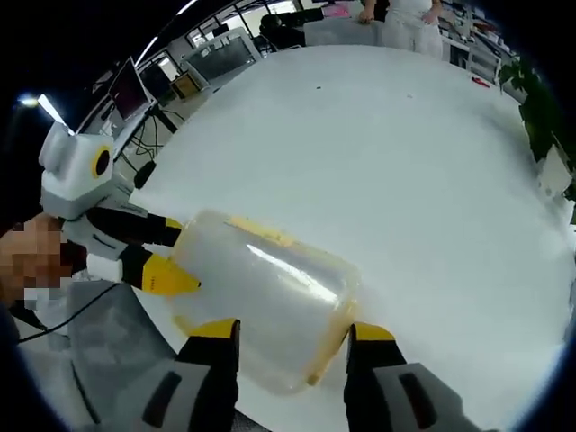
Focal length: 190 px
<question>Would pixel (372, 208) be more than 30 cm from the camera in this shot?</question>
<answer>no</answer>
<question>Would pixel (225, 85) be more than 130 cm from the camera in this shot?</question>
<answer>no</answer>
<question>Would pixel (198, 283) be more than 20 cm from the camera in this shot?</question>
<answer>no</answer>
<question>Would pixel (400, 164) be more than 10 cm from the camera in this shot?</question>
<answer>yes</answer>
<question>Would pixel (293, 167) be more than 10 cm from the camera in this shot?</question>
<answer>yes</answer>
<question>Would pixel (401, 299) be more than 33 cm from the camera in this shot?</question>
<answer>no</answer>
